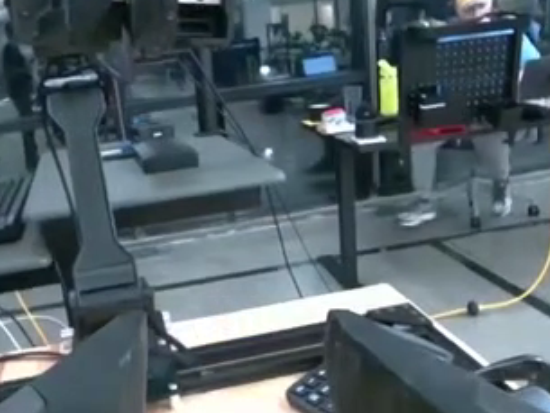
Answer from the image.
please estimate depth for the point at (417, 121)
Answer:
234.8 cm
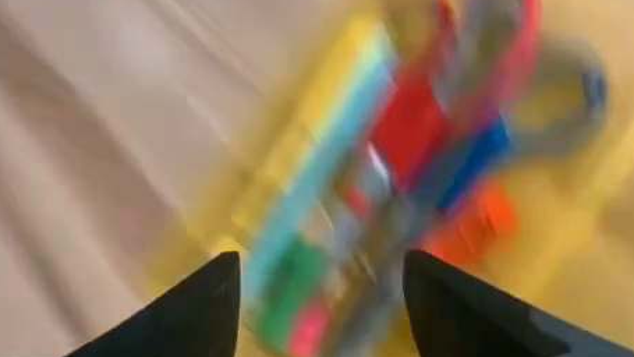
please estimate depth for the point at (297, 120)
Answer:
22.4 cm
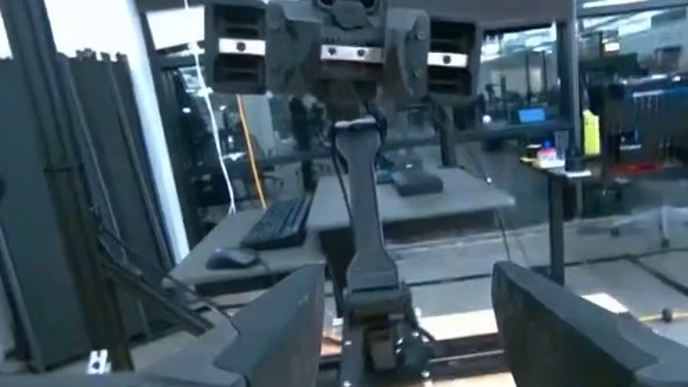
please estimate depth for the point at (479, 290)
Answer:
269.5 cm
